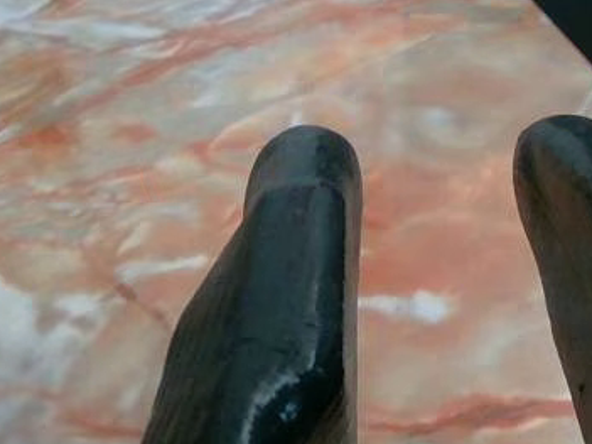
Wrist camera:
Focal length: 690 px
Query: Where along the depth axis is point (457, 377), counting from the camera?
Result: Point (457, 377) sits about 22.8cm away.
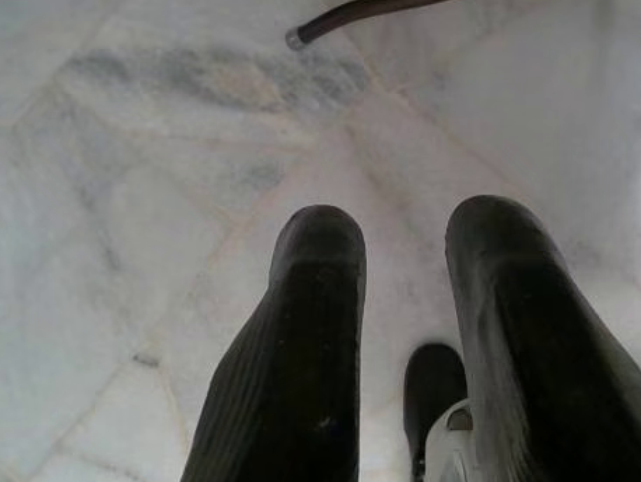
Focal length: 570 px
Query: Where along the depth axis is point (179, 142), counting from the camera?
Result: Point (179, 142) sits about 71.5cm away.
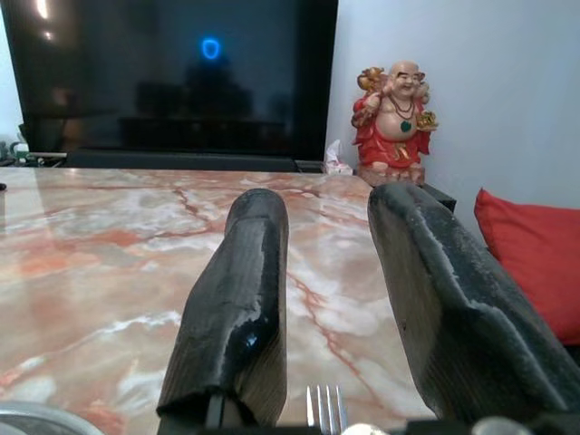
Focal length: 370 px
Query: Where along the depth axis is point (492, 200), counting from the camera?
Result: Point (492, 200) sits about 91.1cm away.
